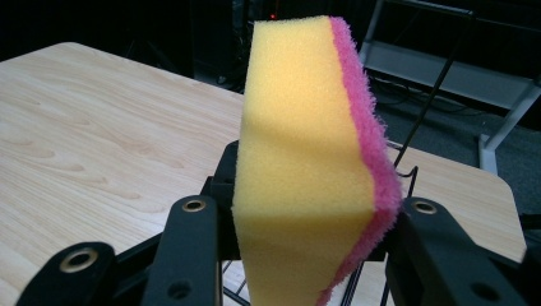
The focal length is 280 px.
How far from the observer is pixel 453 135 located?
151.6 cm

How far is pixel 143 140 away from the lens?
0.356 m

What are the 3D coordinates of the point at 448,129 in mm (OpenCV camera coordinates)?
(1018, -139, 1562)

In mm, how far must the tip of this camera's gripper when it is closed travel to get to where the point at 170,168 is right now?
244

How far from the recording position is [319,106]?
0.055 m

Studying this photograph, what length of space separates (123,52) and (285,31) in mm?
1607

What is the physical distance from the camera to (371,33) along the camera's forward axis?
138.7 cm

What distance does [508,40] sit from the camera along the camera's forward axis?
132.4 cm

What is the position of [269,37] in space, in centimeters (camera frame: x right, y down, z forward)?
(0.0, -3.0, 7.2)

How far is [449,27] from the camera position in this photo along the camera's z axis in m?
1.350

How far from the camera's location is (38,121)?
371 mm

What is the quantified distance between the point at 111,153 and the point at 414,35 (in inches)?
60.55

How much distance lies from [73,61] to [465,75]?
60.92 inches

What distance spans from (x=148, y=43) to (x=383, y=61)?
1229 millimetres

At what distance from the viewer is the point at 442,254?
57 mm

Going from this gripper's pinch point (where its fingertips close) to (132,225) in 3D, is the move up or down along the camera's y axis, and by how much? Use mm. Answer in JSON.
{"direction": "down", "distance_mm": 60}

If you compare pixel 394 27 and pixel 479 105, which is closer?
pixel 394 27

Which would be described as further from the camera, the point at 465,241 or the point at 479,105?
the point at 479,105

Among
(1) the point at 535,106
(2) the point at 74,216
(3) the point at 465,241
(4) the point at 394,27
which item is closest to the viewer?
(3) the point at 465,241

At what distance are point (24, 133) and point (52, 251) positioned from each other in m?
0.202

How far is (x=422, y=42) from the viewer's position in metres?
1.408

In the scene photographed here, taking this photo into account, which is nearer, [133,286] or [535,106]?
[133,286]

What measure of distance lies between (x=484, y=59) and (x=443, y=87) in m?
0.220

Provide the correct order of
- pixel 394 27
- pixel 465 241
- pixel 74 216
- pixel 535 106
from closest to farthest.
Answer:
pixel 465 241 < pixel 74 216 < pixel 394 27 < pixel 535 106

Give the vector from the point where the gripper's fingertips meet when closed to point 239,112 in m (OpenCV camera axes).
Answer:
(-0.054, -0.070, 0.305)

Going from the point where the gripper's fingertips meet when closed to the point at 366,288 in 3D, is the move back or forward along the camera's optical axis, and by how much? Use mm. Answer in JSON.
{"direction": "forward", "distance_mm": 121}

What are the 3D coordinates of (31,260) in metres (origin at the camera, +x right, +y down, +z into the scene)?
(-0.202, 0.091, 0.234)
